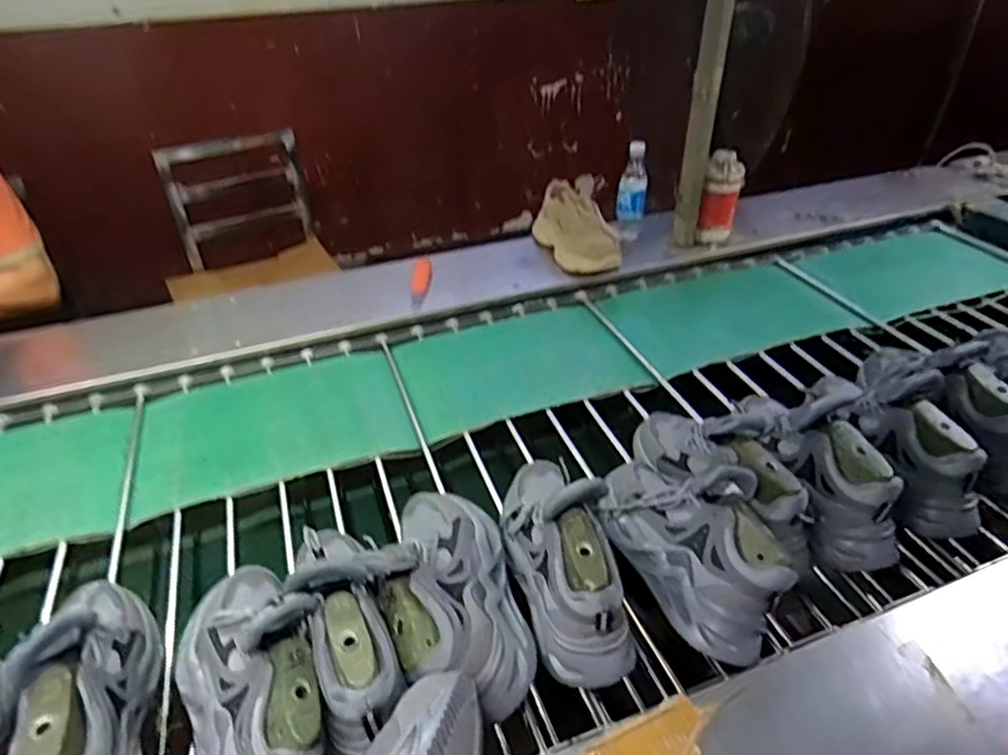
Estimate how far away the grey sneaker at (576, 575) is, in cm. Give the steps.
Edges: (543, 460), (588, 690)
Real span across the line of sight ≈ 26.1 cm
Span in the image = √((588 − 543)² + (690 − 460)²) = 234 px
Focal length ≈ 640 px
Distance from the camera = focal length × real span ÷ span in the image = 640 × 26.1 ÷ 234 = 71.4 cm
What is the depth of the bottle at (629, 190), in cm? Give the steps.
Edges: (637, 139), (626, 241)
Real span across the line of sight ≈ 22.7 cm
Span in the image = √((637 − 626)² + (241 − 139)²) = 103 px
Distance from the camera = focal length × real span ÷ span in the image = 640 × 22.7 ÷ 103 = 141.0 cm
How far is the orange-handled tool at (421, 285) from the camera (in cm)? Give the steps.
Edges: (425, 258), (416, 307)
Real span across the line of sight ≈ 10.3 cm
Span in the image = √((425 − 416)² + (307 − 258)²) = 50 px
Distance from the camera = focal length × real span ÷ span in the image = 640 × 10.3 ÷ 50 = 131.8 cm
